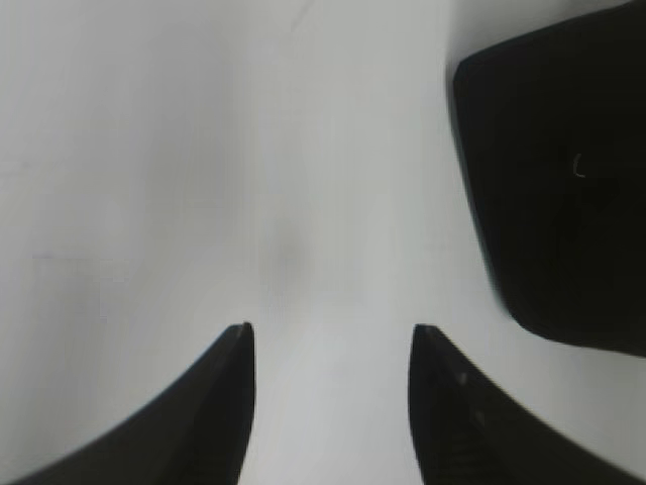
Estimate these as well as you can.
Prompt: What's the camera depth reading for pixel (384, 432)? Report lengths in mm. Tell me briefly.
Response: It's 270 millimetres away.

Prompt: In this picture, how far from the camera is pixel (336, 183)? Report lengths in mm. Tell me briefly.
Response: It's 268 millimetres away.

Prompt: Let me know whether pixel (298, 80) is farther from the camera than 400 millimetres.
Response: no

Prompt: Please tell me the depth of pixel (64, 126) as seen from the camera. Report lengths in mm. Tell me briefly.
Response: About 253 millimetres from the camera.

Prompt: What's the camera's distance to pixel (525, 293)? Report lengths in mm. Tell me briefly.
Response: Roughly 263 millimetres.

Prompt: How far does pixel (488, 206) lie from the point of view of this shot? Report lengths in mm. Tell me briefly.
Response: Depth: 272 millimetres.

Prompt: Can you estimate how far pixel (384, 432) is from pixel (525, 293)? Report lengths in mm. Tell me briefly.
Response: approx 106 millimetres

